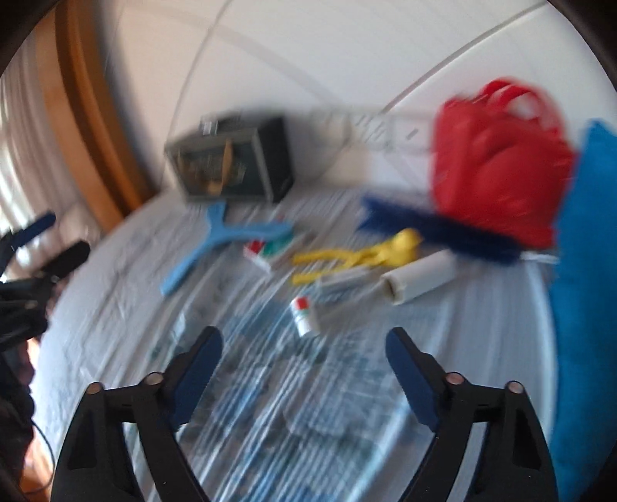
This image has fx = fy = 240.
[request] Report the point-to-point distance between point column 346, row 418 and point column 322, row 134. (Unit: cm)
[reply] 48.6
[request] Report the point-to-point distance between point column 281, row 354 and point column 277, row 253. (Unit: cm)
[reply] 15.7
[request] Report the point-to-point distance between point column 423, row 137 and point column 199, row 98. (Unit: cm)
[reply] 51.2
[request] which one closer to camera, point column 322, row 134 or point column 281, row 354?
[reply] point column 281, row 354
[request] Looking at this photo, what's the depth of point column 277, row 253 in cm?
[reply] 36.7
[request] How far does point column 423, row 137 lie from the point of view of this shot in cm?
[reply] 36.7
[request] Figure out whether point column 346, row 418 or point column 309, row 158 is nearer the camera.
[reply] point column 346, row 418
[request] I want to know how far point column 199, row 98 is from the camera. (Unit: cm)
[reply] 43.6
